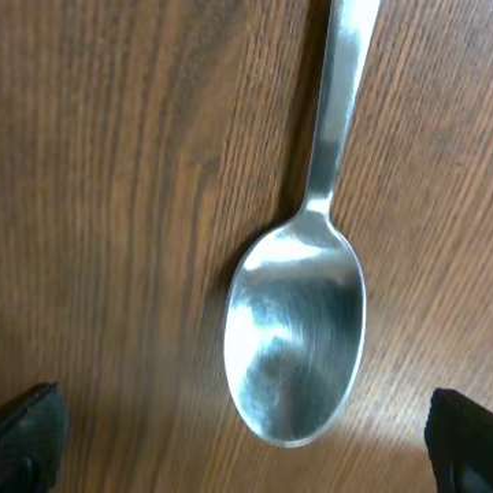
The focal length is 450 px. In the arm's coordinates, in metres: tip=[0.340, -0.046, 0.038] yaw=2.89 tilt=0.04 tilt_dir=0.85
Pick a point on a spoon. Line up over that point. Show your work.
Spoon: pixel (296, 295)
Where the gripper would land: (245, 298)
Gap right in the image ≈ 0.015 m
Gap up in the image ≈ 0.001 m
Image right, in the arm's axes = (cos(yaw), sin(yaw)) = (cos(2.89), sin(2.89)) = (-0.969, 0.249)
Image up, in the arm's axes = (-sin(yaw), cos(yaw)) = (-0.249, -0.969)
Move = gap right × image right + gap up × image up = 0.015 × (-0.969, 0.249) + 0.001 × (-0.249, -0.969) = (-0.015, 0.003) m
New position = tip + move = (0.340, -0.046) + (-0.015, 0.003) = (0.325, -0.043) m
Distance to move = √((-0.015)² + 0.003²) = 0.015 m
Already lined up (within 0.02 m)? 0.015 < 0.02, so yes
